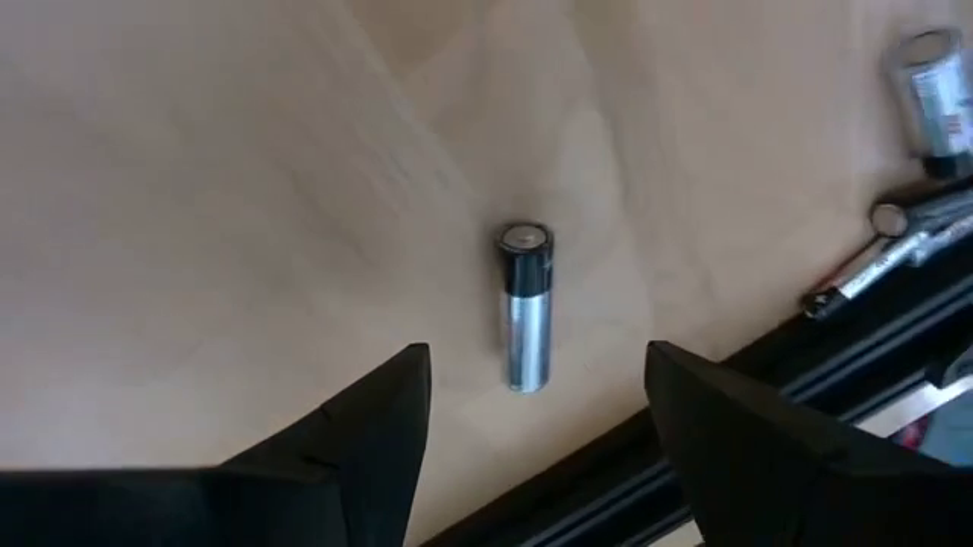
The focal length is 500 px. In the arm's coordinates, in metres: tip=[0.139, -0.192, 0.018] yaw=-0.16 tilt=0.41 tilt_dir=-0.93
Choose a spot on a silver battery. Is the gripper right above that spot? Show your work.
Silver battery: pixel (923, 61)
Where the gripper would land: (509, 304)
Offset right in the picture ≈ 0.105 m
Offset up in the picture ≈ 0.050 m
Picture right, in the arm's axes = (cos(yaw), sin(yaw)) = (cos(-0.16), sin(-0.16)) = (0.987, -0.159)
Picture up, in the arm's axes = (-sin(yaw), cos(yaw)) = (0.159, 0.987)
Move = offset right × picture right + offset up × picture up = 0.105 × (0.987, -0.159) + 0.050 × (0.159, 0.987) = (0.112, 0.033) m
New position = tip + move = (0.139, -0.192) + (0.112, 0.033) = (0.251, -0.159) m
Distance to move = √(0.112² + 0.033²) = 0.117 m
Lined up (within 0.02 m)? 0.117 ≥ 0.02, so no
